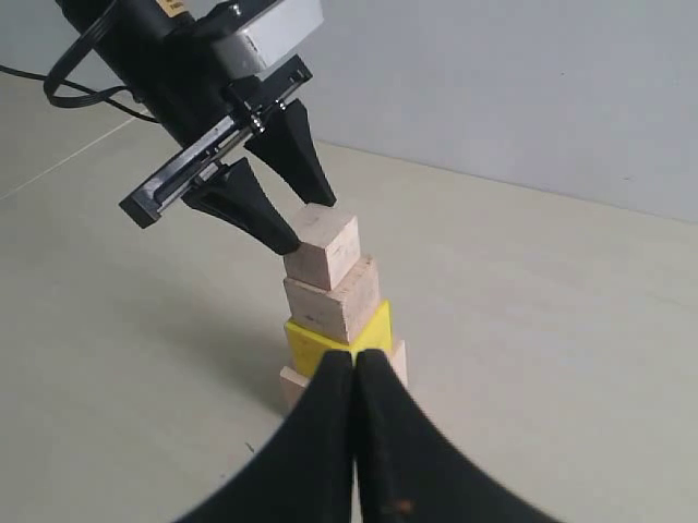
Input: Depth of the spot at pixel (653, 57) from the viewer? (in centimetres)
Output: 55.3cm
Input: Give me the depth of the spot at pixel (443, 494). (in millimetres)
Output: 66mm
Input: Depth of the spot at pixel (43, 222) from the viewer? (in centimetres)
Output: 76.6cm
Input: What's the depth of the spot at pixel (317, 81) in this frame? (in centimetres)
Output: 78.1cm
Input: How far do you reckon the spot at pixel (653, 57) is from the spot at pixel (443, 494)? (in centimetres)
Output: 61.2cm
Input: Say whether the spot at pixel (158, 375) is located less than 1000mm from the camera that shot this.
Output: yes
